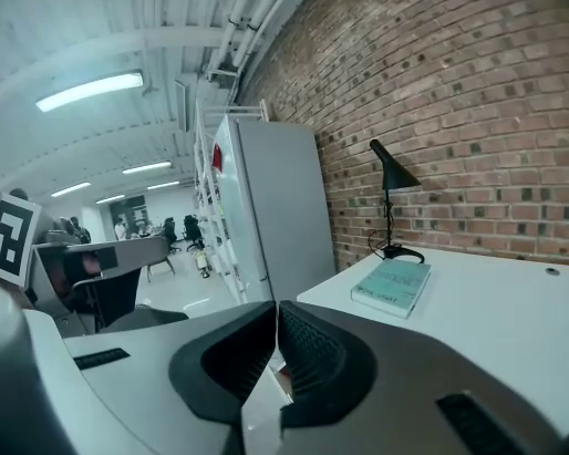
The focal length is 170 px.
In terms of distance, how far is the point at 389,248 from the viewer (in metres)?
0.69

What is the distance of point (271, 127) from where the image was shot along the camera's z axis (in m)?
0.80

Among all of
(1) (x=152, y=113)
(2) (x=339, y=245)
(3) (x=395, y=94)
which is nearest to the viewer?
(3) (x=395, y=94)

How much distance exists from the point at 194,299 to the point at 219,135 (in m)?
2.20

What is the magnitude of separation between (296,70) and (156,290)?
11.832 feet

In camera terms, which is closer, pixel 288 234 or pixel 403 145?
pixel 403 145

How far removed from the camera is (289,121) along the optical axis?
1197mm

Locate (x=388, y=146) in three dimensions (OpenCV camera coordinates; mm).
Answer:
(490, -374, 668)

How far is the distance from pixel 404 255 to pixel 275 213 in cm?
63.6

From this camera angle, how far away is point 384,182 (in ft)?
1.82

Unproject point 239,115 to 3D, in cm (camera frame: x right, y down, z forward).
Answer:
(-38.3, -95.7, 123.5)

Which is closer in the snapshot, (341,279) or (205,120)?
(341,279)

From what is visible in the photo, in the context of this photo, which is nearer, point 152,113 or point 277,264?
point 277,264

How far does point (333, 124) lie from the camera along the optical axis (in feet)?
2.88

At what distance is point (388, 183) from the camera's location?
538mm

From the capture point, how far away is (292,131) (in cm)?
86.6

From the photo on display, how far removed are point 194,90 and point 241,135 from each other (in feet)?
5.50

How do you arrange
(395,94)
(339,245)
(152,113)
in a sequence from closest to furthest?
(395,94) → (339,245) → (152,113)

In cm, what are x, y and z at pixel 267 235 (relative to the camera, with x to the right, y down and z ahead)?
(-8.6, 4.0, 83.7)

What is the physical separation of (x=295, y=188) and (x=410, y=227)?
61.4 cm

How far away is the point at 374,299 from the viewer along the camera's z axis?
398mm

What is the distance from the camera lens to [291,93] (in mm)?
1075

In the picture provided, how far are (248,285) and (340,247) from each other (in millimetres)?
673
